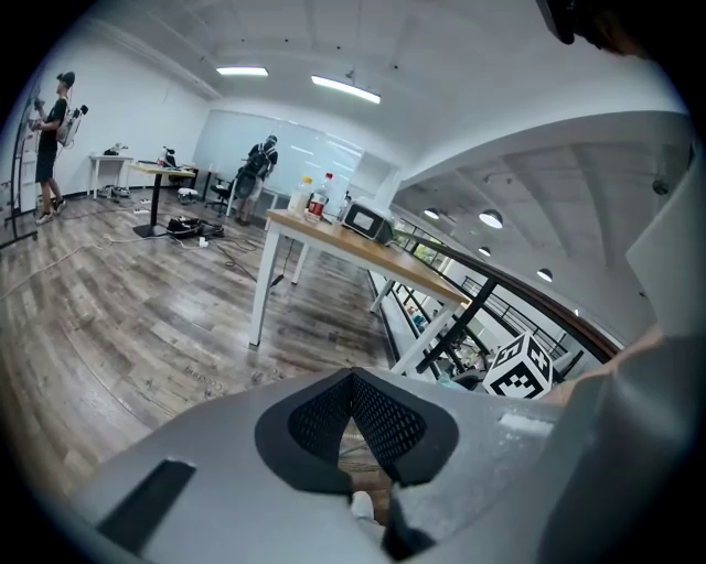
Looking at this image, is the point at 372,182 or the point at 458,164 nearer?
the point at 458,164

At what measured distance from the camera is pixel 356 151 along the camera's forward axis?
10.790ft

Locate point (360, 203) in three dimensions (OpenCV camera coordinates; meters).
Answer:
(0.047, -0.534, 1.032)

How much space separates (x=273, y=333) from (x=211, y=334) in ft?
1.28

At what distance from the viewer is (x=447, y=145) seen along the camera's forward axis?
187.8cm

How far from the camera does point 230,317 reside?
96.1cm

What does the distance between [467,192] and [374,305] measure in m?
5.36

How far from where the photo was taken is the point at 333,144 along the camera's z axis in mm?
3195

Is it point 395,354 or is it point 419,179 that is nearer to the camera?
point 395,354

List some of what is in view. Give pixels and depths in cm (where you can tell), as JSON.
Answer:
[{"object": "white shoe", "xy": [361, 503]}, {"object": "bench", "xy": [363, 248], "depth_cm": 66.9}]

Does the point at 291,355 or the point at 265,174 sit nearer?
the point at 291,355

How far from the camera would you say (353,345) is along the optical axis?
1.30 m

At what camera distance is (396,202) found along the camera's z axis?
19.877ft

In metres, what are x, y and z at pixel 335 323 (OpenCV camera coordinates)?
(-0.152, 0.349, 1.456)

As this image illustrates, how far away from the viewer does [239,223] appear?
2691mm

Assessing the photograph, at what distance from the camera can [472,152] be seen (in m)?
1.34

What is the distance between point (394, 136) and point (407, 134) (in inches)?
12.15

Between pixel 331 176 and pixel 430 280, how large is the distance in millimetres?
650
